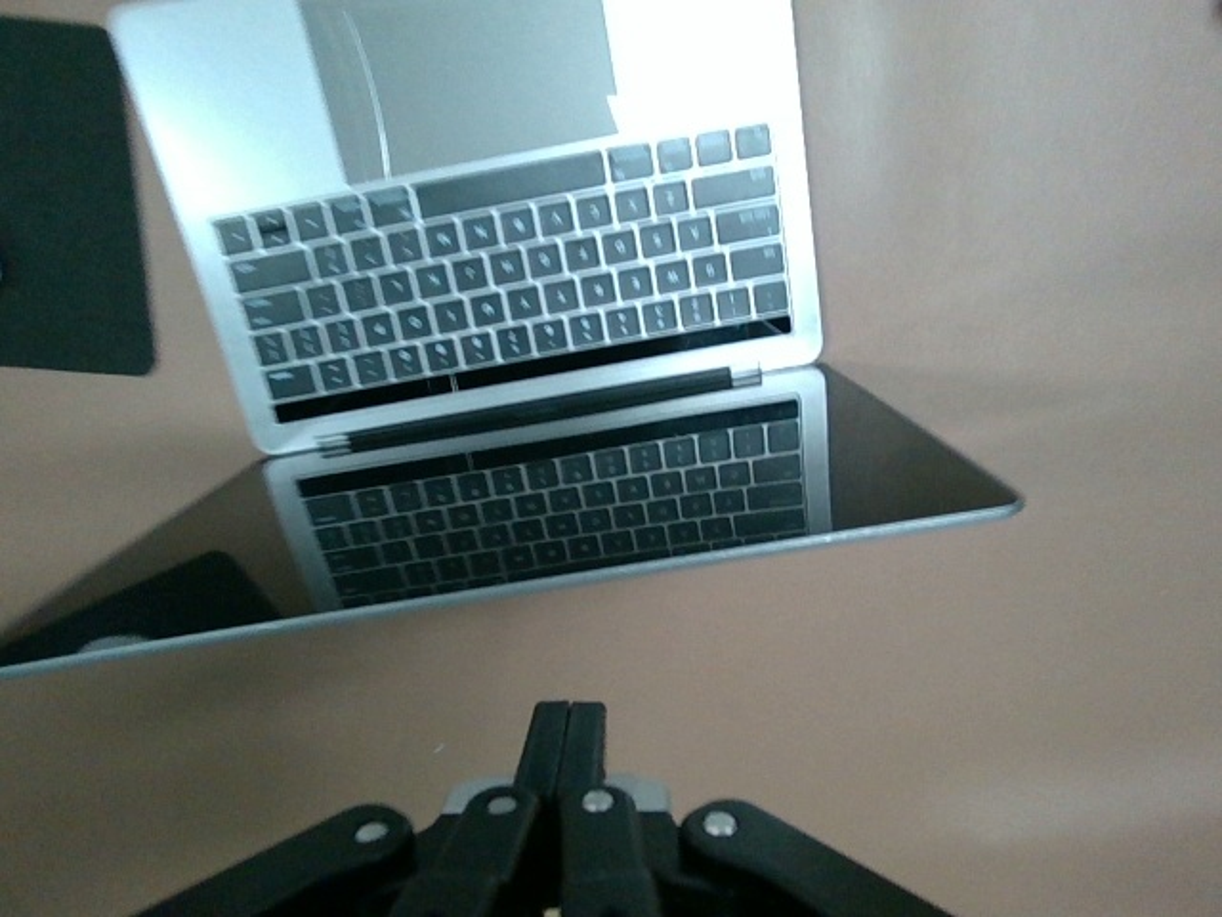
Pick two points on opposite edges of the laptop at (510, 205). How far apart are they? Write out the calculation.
True span ~ 30.5 cm
Edge pixels: (181, 234), (807, 179)
Apparent span = sqrt((807 - 181)**2 + (234 - 179)**2) = 628 px
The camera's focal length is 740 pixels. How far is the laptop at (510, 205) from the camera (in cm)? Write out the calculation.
Distance = focal length * true span / apparent span = 740 * 30.5 / 628 = 35.9 cm
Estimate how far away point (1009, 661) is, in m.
0.443
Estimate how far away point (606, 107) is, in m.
0.344
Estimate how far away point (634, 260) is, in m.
0.366
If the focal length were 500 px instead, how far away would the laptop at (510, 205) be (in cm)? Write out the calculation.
Distance = focal length * true span / apparent span = 500 * 30.5 / 628 = 24.3 cm
